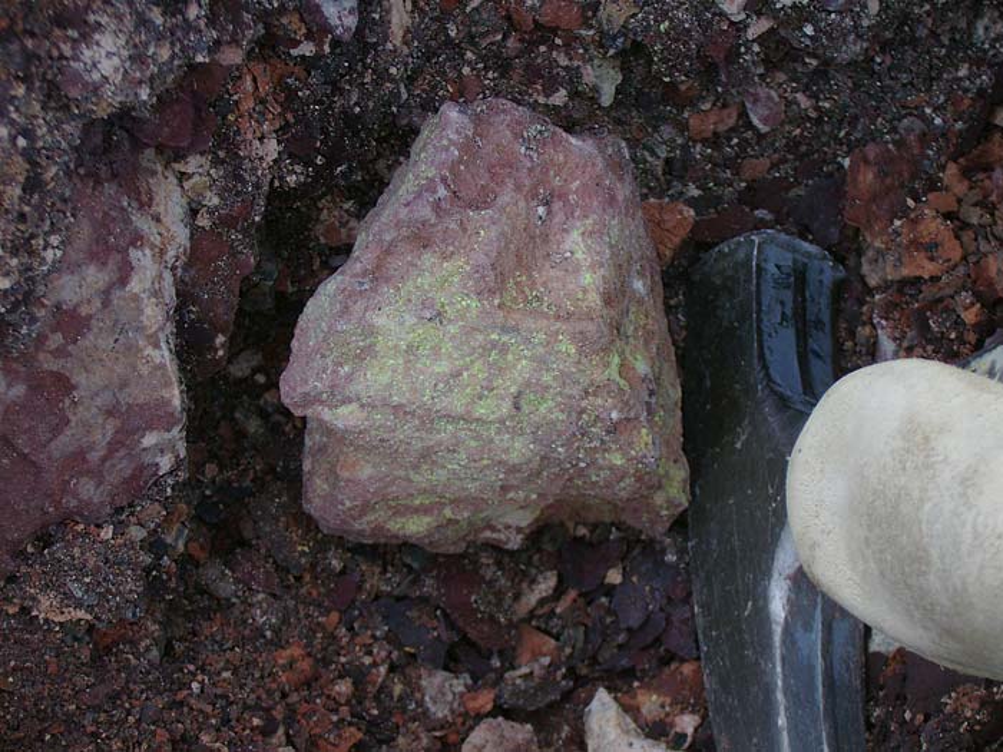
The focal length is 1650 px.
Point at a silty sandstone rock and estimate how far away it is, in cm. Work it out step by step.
Location: (493, 345)
Edges: (437, 547), (549, 126)
Size in pixels = sqrt((549 - 437)**2 + (547 - 126)**2) = 436 px
True size ~ 9.0 cm
Distance from the camera = focal length * true size / size in pixels = 1650 * 9.0 / 436 = 34.1 cm
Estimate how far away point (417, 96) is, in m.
0.373
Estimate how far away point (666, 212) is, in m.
0.398
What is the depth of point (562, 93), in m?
0.381
